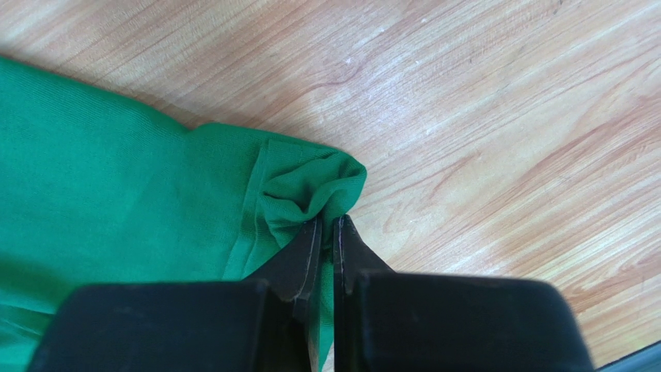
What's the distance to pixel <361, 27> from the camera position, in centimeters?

13.1

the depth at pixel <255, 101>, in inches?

5.4

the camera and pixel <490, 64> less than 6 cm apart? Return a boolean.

False

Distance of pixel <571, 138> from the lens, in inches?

6.2

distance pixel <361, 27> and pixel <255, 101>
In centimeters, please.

5.2

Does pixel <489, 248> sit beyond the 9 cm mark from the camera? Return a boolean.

True

